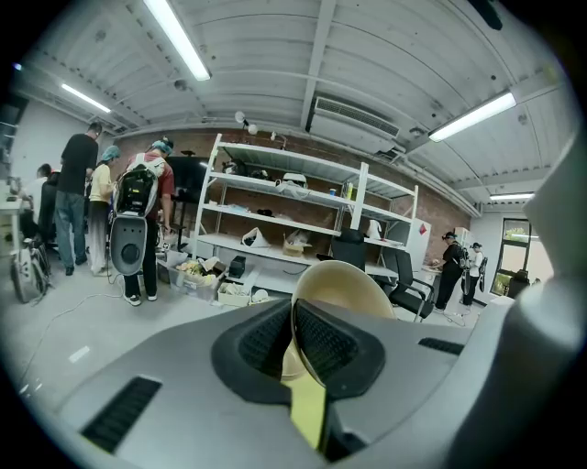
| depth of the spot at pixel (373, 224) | 185.4 cm |
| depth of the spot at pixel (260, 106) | 197.7 cm |
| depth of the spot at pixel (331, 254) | 231.5 cm |
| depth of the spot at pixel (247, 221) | 229.9 cm |
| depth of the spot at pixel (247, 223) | 230.2 cm |
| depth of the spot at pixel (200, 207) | 160.5 cm |
